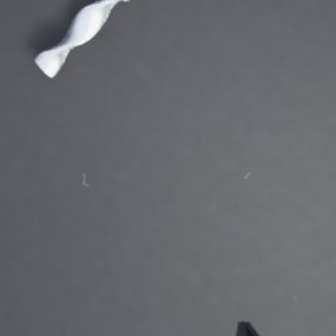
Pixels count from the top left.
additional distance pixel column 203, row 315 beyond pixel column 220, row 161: 0.063 meters
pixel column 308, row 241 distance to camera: 0.244 meters
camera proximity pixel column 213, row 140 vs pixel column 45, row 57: pixel column 45, row 57
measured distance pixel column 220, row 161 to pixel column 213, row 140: 0.013 meters
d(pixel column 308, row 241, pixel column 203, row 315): 0.084 meters
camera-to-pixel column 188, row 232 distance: 0.236 meters
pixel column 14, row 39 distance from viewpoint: 0.174 meters
